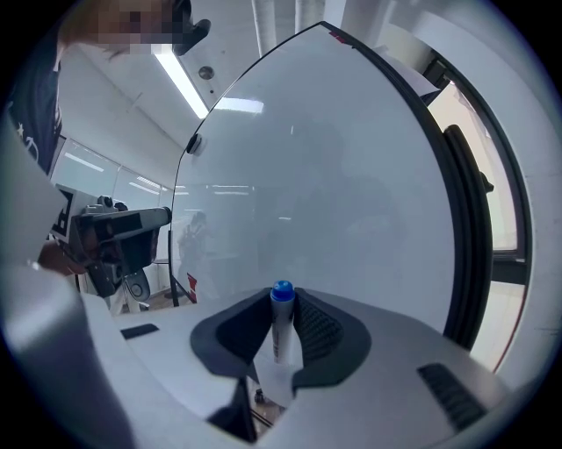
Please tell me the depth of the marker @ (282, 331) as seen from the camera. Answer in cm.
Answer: That's 9.6 cm.
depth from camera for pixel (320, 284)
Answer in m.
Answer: Pixel (320, 284) sits about 0.141 m away.
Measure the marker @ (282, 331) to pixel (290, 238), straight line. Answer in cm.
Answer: ~10.6 cm
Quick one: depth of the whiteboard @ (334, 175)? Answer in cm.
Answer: It's about 13.9 cm away.
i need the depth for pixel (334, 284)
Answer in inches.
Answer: Looks like 5.2 in.
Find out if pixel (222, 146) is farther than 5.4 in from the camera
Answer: Yes.
